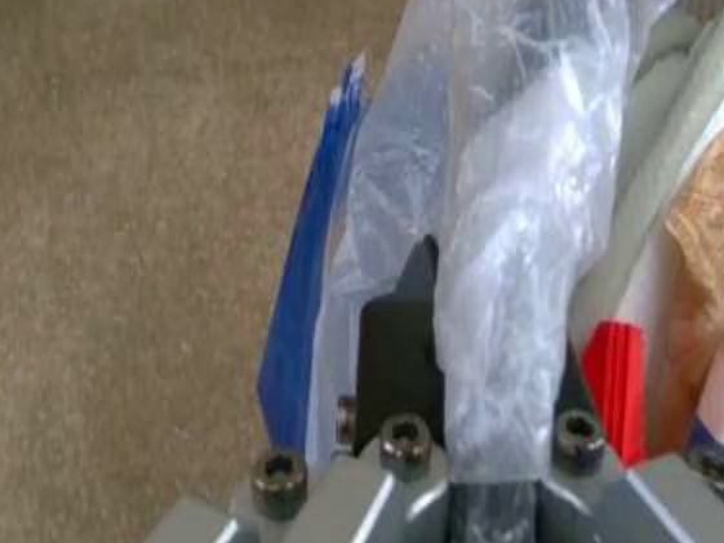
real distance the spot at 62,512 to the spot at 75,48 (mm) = 322
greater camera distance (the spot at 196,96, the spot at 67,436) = spot at 196,96
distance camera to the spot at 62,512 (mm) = 426
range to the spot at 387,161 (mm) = 151
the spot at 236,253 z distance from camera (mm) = 520
